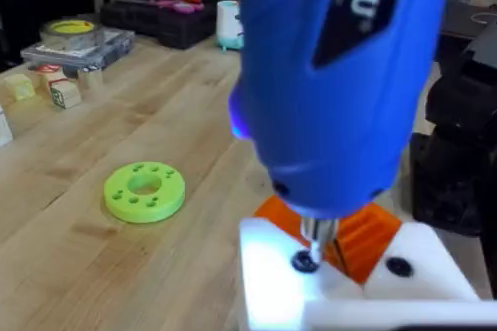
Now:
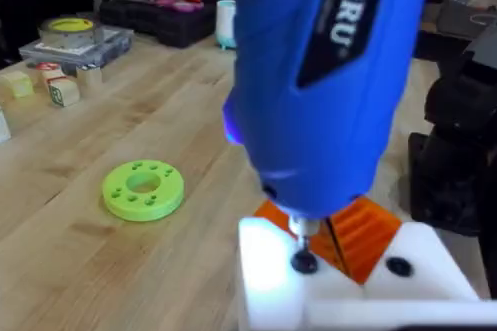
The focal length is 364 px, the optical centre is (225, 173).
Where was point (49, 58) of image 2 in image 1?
[50, 60]
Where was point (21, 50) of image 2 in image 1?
[23, 52]
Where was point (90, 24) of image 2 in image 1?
[91, 26]
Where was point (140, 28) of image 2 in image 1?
[141, 29]
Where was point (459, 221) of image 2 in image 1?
[461, 221]
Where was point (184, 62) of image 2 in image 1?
[185, 63]
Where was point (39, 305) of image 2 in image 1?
[41, 307]
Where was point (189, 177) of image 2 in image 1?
[190, 178]
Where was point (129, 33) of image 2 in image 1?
[130, 34]
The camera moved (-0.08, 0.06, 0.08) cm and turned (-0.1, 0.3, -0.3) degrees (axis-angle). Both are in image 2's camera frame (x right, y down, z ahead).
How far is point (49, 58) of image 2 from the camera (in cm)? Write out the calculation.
Same point in image 1: (50, 60)
Lens distortion: small
Corrected for the turn = (50, 60) rotated by (0.1, -0.3, 0.3) degrees = (48, 58)
Disparity in x = 48 - 49 = -1 px, too small to triangulate
Depth by eye ≈ 64.4 cm
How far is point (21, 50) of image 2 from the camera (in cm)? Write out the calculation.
Same point in image 1: (23, 52)
Lens distortion: small
Corrected for the turn = (23, 52) rotated by (0.1, -0.3, 0.3) degrees = (21, 50)
Disparity in x = 21 - 21 = 0 px, too small to triangulate
Depth by eye ≈ 64.6 cm
